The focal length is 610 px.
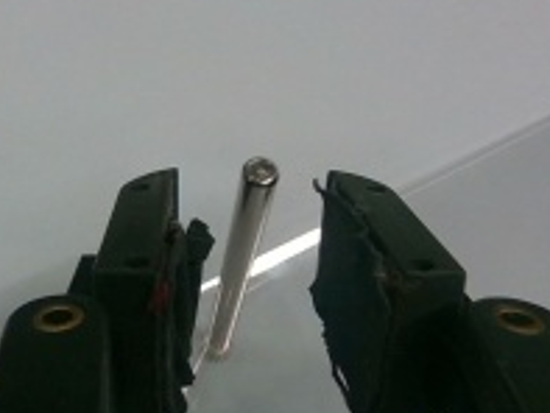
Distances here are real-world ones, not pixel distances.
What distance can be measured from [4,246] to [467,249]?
0.432ft

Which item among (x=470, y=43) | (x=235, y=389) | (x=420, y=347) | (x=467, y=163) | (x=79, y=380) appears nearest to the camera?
(x=79, y=380)

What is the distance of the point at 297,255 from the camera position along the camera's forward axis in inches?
6.80

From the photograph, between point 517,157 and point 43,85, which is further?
point 517,157

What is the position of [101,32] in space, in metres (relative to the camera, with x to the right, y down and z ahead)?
(-0.062, -0.063, 0.211)

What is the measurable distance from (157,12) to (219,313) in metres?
0.138

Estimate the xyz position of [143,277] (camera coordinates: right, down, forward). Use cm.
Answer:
(-1.6, 0.9, 7.3)

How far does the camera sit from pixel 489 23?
25.8cm

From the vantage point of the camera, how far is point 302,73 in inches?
8.59

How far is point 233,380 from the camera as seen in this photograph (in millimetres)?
147

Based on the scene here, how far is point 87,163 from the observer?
176 millimetres

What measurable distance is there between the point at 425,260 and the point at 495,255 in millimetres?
116

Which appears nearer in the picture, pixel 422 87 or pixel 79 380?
pixel 79 380

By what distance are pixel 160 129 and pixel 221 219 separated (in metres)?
0.038

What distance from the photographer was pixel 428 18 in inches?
9.95

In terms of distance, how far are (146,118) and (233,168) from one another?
1.30 inches

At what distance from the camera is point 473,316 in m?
0.074

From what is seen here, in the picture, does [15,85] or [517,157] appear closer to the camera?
[15,85]

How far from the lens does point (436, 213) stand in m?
0.192

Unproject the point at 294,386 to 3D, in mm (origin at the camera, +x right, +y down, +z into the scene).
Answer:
(4, 44, 150)

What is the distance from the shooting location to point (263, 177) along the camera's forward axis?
87 millimetres

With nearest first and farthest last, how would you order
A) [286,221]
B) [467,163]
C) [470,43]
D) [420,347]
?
[420,347]
[286,221]
[467,163]
[470,43]
